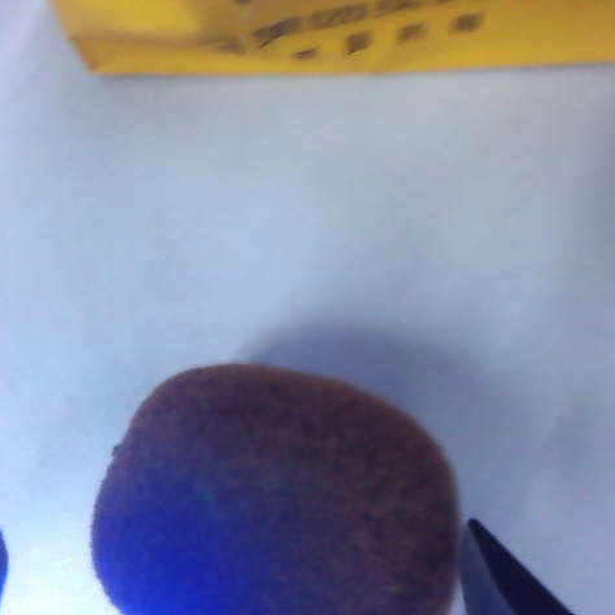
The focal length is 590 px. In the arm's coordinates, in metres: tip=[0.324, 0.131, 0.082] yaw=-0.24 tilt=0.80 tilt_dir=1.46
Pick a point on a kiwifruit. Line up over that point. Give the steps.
Kiwifruit: pixel (273, 491)
Going straight down, the gripper lands at: (238, 527)
Error right in the image ≈ 0.007 m
Error up in the image ≈ 0.006 m
Image right, in the arm's axes = (cos(yaw), sin(yaw)) = (cos(-0.24), sin(-0.24)) = (0.971, -0.238)
Image up, in the arm's axes = (-sin(yaw), cos(yaw)) = (0.238, 0.971)
Move = error right × image right + error up × image up = 0.007 × (0.971, -0.238) + 0.006 × (0.238, 0.971) = (0.008, 0.004) m
New position = tip + move = (0.324, 0.131) + (0.008, 0.004) = (0.332, 0.135) m
Length of the move = √(0.008² + 0.004²) = 0.009 m
Lined up to begin with (within 0.02 m)? 0.009 < 0.02, so yes
